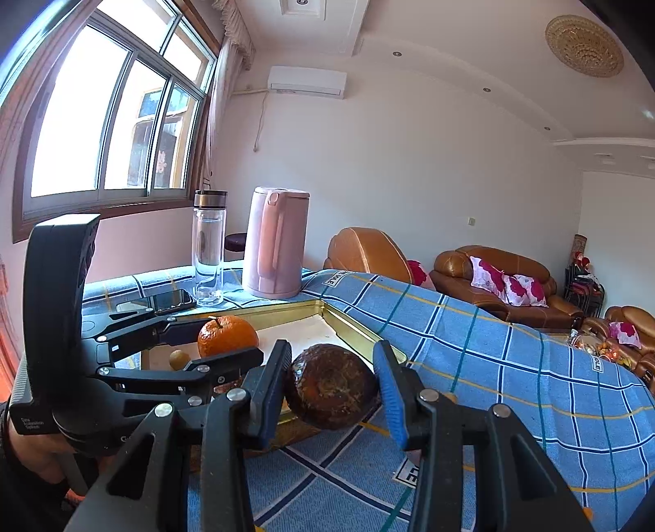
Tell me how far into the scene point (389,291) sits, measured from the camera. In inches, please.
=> about 20.1 inches
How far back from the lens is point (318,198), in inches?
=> about 97.0 inches
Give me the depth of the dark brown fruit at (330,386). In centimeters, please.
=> about 9.4 centimeters
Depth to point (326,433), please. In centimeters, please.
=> about 21.7 centimeters
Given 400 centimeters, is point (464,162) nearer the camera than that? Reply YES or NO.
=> YES
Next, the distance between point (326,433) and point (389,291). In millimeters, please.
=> about 345 millimeters
